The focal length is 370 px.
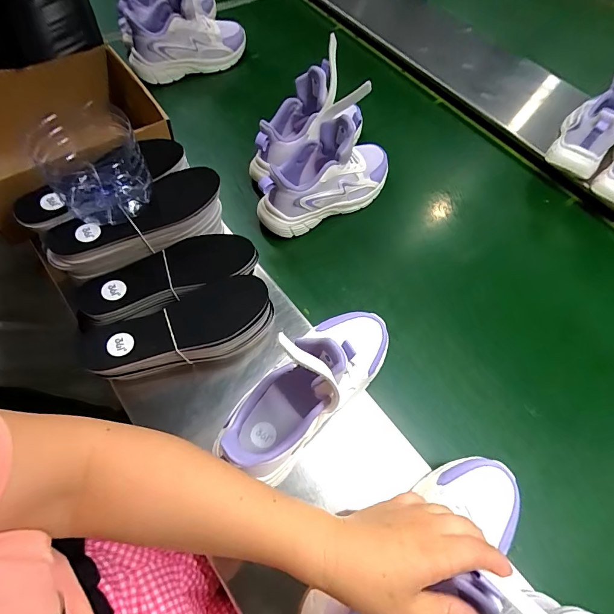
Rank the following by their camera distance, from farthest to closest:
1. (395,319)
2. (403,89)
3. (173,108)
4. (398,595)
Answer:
(403,89), (173,108), (395,319), (398,595)

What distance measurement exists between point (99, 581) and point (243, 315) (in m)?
0.26

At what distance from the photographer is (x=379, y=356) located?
425 millimetres

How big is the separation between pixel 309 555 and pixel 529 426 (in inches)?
14.78

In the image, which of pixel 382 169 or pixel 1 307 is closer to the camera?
pixel 382 169

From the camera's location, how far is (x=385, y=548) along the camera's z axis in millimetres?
242

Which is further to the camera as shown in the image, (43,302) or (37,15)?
(43,302)

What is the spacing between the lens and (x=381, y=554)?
239mm

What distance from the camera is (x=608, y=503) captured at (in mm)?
441

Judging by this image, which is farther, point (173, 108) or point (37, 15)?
point (173, 108)

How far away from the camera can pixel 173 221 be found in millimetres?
442

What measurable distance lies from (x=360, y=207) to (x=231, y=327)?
0.33 m

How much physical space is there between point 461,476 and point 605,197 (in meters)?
0.57

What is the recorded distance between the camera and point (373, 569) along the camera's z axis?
233 mm

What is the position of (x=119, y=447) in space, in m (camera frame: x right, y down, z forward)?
(-0.127, 0.096, 0.251)

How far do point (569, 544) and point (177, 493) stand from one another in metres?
0.44

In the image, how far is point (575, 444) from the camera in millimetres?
471

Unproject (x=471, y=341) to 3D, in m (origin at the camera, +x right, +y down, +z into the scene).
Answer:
(0.237, 0.049, 0.532)

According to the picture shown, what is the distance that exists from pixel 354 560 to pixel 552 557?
1.044 ft

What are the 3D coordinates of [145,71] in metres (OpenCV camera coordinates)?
(-0.308, -0.450, 0.703)

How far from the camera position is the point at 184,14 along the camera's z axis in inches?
26.93

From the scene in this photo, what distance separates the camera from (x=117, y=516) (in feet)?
0.78

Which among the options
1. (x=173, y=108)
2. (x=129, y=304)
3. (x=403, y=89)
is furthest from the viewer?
(x=403, y=89)
